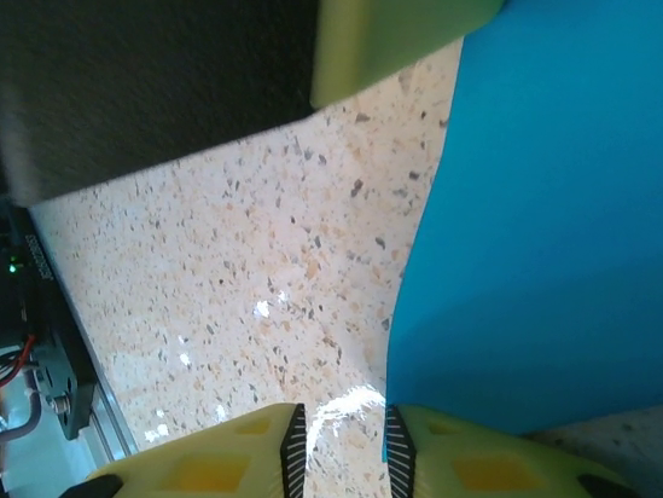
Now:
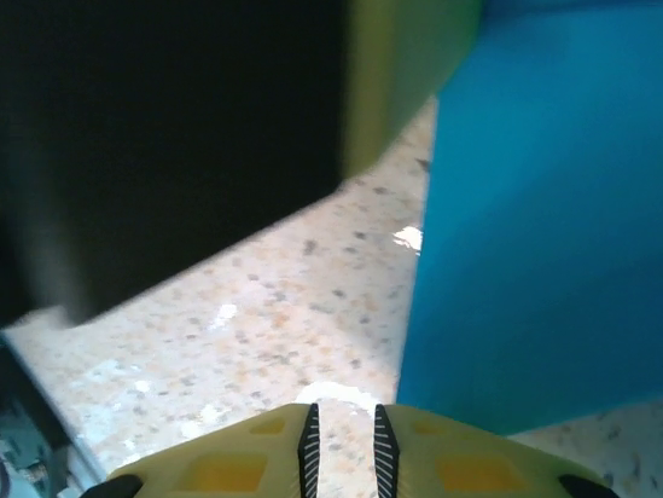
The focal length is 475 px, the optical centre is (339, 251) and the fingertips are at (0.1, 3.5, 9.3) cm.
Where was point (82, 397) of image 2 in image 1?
[114, 337]
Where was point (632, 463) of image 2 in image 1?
out of view
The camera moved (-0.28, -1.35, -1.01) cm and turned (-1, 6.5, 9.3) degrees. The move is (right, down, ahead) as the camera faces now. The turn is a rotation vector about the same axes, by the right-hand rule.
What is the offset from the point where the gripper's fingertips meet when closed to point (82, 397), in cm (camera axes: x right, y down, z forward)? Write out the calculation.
In image 1: (114, 337)
Lens distortion: small
With the camera's turn undone = (114, 337) rotated by (1, -6.5, -9.3) degrees = (63, 375)
Parallax in y = 375 − 397 = -22 px
Pixels from centre = 375 − 251 = 124 px
Depth = (focal length × move down − pixels from centre × move ahead) / parallax = (475 × (-1.35) − 124 × (-1.01)) / (-22) = (-641.25 − (-125.24)) / (-22) = -516.01 / (-22) = 23.5 cm
Right of the camera ≈ -12.9 cm
Down from the camera ≈ 7.3 cm
Offset = (right, down, depth) − fingertips = (-12.9, 7.3, 23.5) − (0.1, 3.5, 9.3) = (-13.0, 3.8, 14.2) cm
Would the fingertips close on that exact spot? no
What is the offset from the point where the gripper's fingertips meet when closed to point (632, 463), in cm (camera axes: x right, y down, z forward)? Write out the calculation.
In image 1: out of view, so can't triangulate
Depth by eye ≈ 7.8 cm
Right of the camera = (x − centre x) × depth / focal length = (632 − 339) × 7.8 / 475 = 4.8 cm
Down from the camera = (y − centre y) × depth / focal length = (463 − 251) × 7.8 / 475 = 3.5 cm
Offset = (right, down, depth) − fingertips = (4.8, 3.5, 7.8) − (0.1, 3.5, 9.3) = (4.7, 0.0, -1.5) cm
Would the fingertips close on that exact spot? maybe
